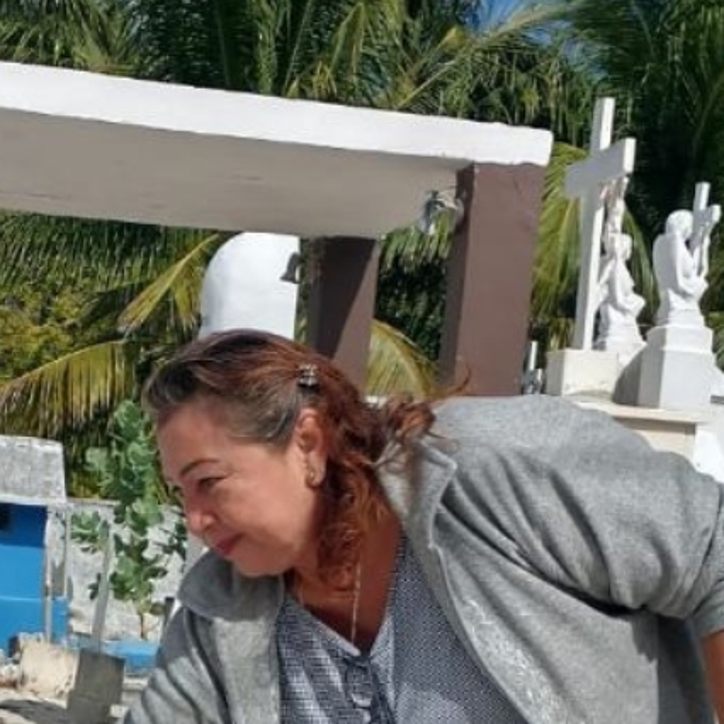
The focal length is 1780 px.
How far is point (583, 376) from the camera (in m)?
8.69
